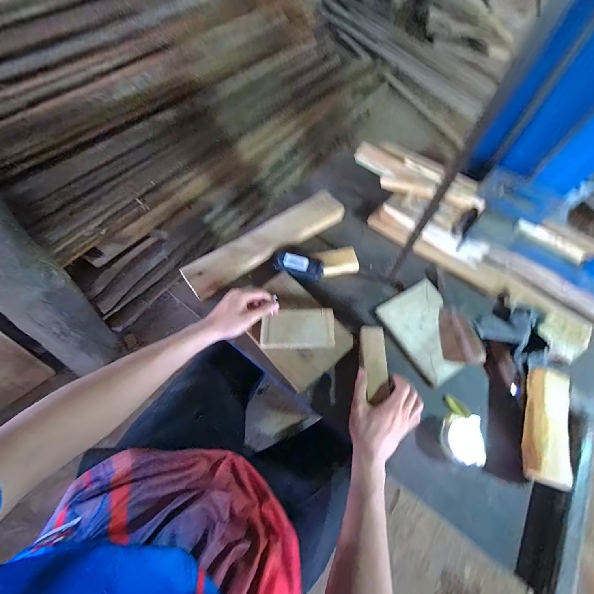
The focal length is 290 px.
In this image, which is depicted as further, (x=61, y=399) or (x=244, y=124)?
(x=244, y=124)

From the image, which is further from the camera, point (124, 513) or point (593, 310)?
point (593, 310)

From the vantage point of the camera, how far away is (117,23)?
42.69 inches

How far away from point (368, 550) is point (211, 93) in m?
1.659

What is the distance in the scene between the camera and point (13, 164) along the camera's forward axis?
102.4 centimetres

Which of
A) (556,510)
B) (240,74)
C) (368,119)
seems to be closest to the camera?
(556,510)

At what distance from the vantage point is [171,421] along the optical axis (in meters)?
0.502

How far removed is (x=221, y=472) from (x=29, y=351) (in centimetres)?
115.0

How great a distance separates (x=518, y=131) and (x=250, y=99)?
121.8 centimetres

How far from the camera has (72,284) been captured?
1.113 meters

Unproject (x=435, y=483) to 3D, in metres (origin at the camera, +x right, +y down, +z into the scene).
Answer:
(0.223, 0.300, 0.459)

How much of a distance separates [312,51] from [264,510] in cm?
197.7

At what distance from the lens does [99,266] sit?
1.167 meters

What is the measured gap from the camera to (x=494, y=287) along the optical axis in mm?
656

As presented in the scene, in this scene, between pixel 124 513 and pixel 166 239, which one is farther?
pixel 166 239

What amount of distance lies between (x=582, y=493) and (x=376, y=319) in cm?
40.7

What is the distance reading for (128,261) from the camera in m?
1.241

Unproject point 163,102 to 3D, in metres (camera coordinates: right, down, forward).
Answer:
(-0.565, -0.824, 1.208)

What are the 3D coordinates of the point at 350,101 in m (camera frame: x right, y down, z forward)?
(0.346, -1.257, 1.835)

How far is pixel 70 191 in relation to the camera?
110.2 centimetres

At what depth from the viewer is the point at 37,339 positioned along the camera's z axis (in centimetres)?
110.0

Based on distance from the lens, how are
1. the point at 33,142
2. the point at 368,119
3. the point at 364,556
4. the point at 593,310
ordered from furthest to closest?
1. the point at 368,119
2. the point at 33,142
3. the point at 593,310
4. the point at 364,556

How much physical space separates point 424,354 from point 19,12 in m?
1.556
